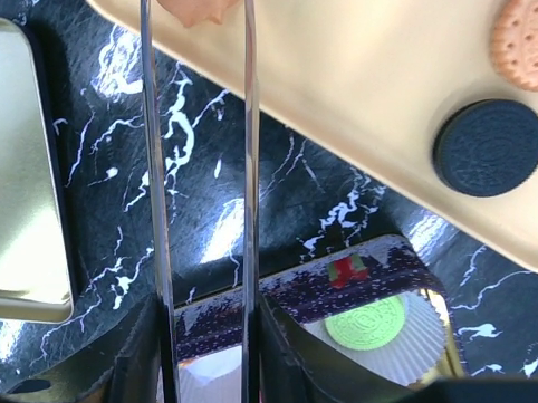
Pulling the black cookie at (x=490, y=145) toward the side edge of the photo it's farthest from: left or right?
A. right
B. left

B.

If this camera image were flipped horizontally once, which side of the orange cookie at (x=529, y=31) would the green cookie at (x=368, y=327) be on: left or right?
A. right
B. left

A.

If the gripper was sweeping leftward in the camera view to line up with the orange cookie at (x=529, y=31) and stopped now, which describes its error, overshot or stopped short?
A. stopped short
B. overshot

B.

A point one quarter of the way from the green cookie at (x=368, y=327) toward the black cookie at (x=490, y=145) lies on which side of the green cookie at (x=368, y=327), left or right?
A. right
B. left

A.

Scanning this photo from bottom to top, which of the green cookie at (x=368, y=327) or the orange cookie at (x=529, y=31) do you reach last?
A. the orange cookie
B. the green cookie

A.

